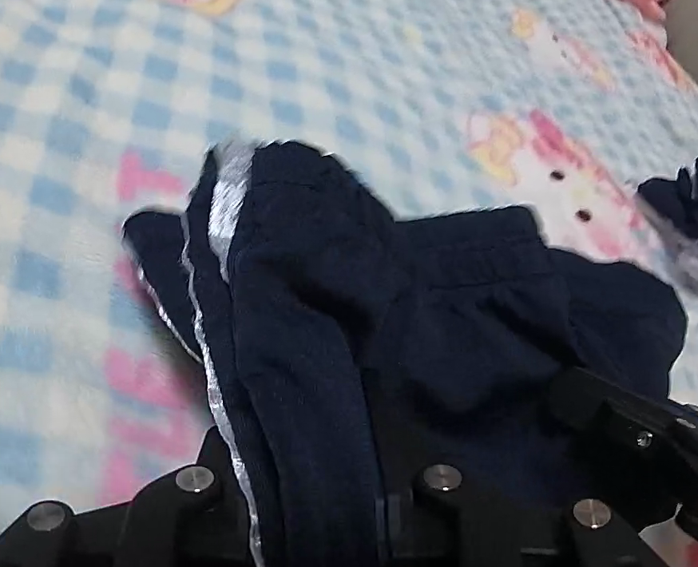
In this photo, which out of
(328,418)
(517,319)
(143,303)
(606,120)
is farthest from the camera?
(606,120)

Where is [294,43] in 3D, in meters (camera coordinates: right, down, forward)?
(-0.028, -0.130, 0.244)

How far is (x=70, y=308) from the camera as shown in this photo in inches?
4.58

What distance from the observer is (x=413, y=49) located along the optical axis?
336mm

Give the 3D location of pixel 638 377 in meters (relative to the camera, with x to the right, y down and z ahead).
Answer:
(0.106, 0.035, 0.155)

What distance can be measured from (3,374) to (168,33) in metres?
0.176

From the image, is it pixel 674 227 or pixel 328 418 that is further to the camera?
pixel 674 227

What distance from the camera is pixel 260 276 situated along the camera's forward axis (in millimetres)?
108

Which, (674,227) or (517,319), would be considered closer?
(517,319)

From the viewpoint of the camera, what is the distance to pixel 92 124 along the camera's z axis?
0.153 metres

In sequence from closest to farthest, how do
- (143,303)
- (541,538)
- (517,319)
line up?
(541,538)
(143,303)
(517,319)

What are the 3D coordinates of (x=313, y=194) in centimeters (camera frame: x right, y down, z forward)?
(-0.9, -2.2, 12.2)

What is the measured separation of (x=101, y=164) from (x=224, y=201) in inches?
2.36

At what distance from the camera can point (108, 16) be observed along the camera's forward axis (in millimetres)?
190

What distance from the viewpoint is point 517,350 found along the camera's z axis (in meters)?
0.155

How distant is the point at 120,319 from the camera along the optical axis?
122mm

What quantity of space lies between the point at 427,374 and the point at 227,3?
0.236m

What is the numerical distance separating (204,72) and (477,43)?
0.332 m

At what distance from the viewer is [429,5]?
42.4cm

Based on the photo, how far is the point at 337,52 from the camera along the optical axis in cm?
26.4

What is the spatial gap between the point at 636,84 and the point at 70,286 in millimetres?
697

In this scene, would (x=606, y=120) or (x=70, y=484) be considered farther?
(x=606, y=120)

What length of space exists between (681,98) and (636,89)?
13.5cm
